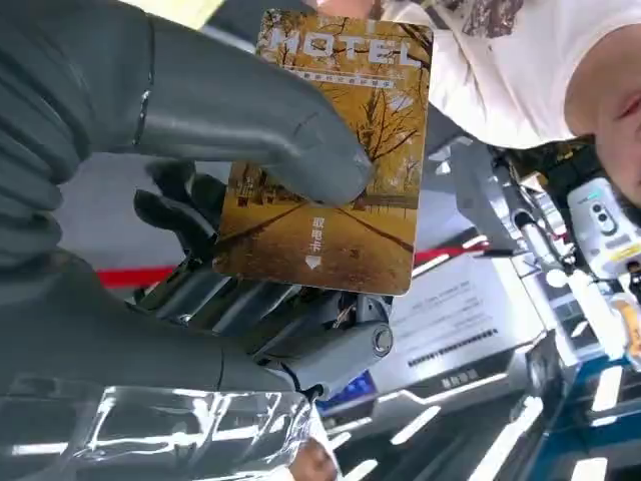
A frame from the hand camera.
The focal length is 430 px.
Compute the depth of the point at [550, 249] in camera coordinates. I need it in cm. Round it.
176 cm
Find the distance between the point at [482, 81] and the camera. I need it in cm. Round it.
66 cm
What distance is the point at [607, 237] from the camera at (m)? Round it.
1.55 m
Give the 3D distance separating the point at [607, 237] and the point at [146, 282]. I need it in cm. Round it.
158 cm
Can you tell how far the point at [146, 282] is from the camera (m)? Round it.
1.14 m
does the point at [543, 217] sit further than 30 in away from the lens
Yes
